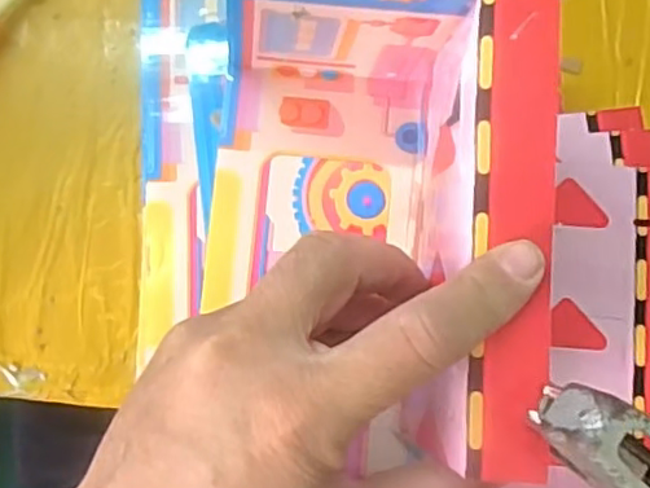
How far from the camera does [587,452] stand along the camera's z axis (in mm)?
195

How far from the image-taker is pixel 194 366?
20.7cm

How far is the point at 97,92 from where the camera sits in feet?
1.233

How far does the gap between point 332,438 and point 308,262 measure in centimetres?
5.3

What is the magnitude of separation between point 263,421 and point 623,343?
0.187 metres

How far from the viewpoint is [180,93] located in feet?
1.131

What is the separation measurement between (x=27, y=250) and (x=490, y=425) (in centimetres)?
25.3

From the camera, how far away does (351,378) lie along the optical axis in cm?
19.8

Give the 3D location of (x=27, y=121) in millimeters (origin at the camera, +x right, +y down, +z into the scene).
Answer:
(-162, -67, 374)

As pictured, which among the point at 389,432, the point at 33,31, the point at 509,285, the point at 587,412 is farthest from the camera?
the point at 33,31

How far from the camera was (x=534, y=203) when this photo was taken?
9.20 inches

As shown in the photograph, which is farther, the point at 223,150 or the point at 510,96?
the point at 223,150

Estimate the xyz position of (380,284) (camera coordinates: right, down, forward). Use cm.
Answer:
(1.7, 1.3, 24.0)

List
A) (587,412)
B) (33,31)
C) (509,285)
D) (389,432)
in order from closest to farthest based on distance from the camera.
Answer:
(587,412), (509,285), (389,432), (33,31)

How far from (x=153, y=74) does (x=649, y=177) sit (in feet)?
0.744

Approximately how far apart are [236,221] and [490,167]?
0.117 meters

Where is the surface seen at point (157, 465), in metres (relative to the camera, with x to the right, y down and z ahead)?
(-0.049, 0.064, 0.206)

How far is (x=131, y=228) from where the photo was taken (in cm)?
36.9

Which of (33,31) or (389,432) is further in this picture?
(33,31)

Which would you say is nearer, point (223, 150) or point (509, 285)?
point (509, 285)

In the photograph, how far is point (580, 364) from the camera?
31.8 cm

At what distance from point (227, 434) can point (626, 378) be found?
19.2 centimetres

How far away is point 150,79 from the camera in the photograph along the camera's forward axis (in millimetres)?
346
